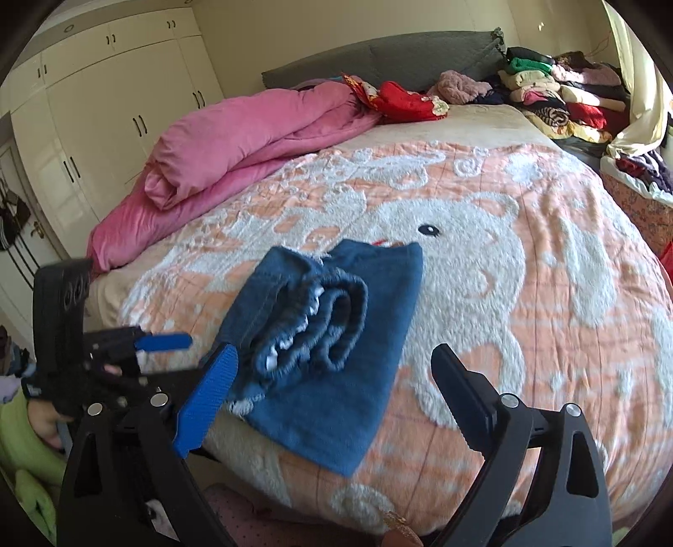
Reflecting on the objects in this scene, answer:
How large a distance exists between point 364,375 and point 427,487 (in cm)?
11.0

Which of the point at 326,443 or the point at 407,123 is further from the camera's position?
the point at 407,123

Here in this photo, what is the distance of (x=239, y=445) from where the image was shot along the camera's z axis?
0.686 feet

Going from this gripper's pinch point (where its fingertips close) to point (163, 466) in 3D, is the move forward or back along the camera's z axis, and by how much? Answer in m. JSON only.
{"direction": "back", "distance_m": 0.088}

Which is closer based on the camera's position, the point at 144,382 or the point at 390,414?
the point at 144,382

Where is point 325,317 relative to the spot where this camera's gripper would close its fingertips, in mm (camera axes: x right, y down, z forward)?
(-8, -4, 81)

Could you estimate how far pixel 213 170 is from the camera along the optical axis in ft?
1.914

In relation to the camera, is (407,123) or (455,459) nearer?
(455,459)

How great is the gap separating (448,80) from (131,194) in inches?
68.83

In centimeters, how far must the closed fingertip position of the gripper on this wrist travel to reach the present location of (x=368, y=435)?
9.1

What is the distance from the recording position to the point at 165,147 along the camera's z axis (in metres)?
0.552

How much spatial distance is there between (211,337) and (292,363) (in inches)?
6.66

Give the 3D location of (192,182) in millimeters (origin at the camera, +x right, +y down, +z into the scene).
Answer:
(-361, -240, 555)

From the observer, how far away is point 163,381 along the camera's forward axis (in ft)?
0.465

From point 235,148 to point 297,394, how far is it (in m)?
0.633

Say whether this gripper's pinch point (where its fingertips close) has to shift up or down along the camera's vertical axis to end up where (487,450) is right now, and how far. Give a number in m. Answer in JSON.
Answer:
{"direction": "down", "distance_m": 0.018}

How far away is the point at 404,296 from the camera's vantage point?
24.2cm

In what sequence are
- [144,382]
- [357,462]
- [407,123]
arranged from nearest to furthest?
[144,382] < [357,462] < [407,123]

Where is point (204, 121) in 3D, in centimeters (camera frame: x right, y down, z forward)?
(-35.1, -42.2, 54.2)

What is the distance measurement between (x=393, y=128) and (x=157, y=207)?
0.891 meters

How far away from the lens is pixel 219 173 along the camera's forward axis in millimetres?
606

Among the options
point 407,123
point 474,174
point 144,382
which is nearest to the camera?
point 144,382

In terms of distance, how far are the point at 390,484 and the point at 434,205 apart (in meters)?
0.370

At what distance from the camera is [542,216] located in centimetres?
27.9

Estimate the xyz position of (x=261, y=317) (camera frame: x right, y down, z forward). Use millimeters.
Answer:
(-68, 38, 236)

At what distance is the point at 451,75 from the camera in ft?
3.723

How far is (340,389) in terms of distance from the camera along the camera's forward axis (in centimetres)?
20.0
